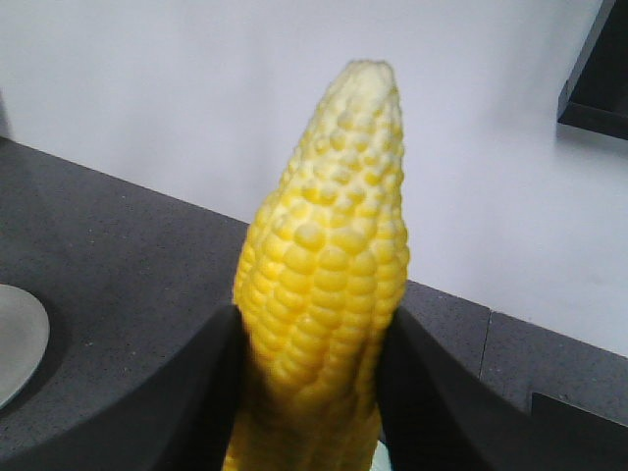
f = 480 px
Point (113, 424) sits 67 mm from the camera.
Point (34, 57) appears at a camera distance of 705 mm.
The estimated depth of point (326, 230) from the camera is 96 mm.
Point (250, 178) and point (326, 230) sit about 577 mm from each other.
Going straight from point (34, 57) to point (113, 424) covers 788 mm.
